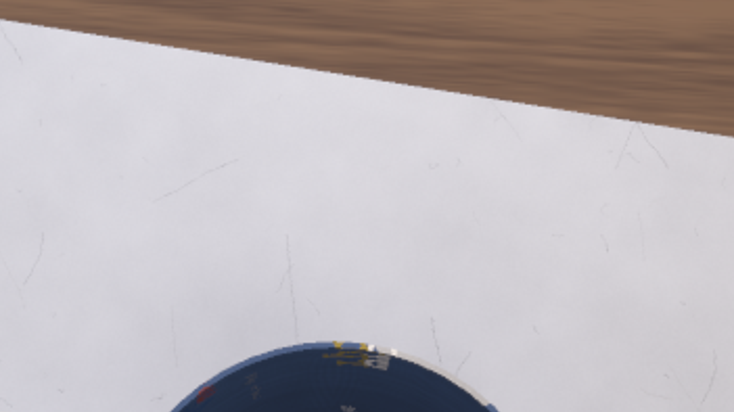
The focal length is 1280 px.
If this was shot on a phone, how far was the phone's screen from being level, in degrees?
Around 19°
